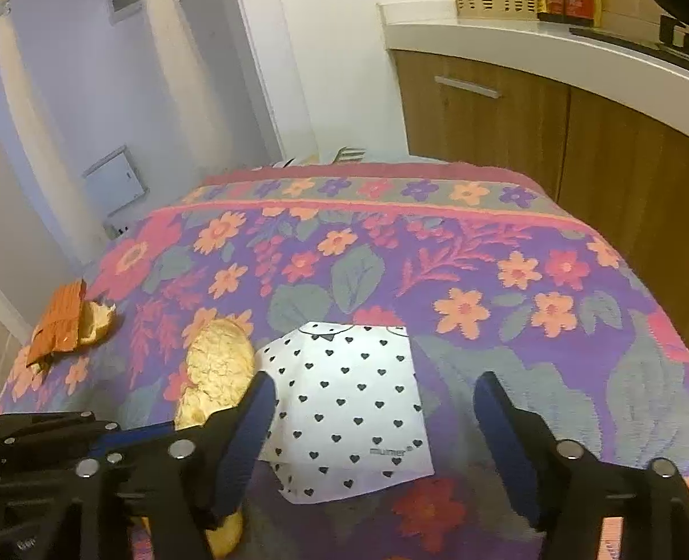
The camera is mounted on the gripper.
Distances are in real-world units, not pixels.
What distance separates the spot at pixel 401,52 from the spot at pixel 563,60? roughly 14.3 inches
Nearer to camera: the spot at pixel 563,60, or the spot at pixel 444,19? the spot at pixel 563,60
between the spot at pixel 401,52 and the spot at pixel 488,508 which is further from camera the spot at pixel 401,52
Distance between the spot at pixel 140,550 and the spot at pixel 444,19 please roughly 32.3 inches
Which one is closer to the lens, the spot at pixel 140,550 or the spot at pixel 292,231, in this image? the spot at pixel 140,550
